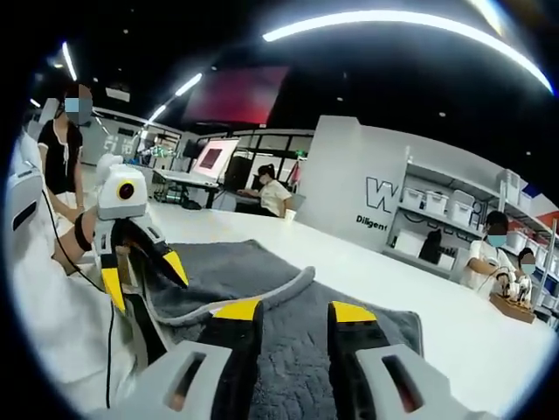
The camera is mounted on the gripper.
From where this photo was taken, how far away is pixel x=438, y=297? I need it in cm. 45
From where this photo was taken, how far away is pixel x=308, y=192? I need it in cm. 309
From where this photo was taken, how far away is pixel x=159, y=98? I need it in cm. 312
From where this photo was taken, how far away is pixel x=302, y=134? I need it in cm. 405
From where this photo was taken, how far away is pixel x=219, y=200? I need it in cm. 251
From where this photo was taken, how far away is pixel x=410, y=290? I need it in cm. 49
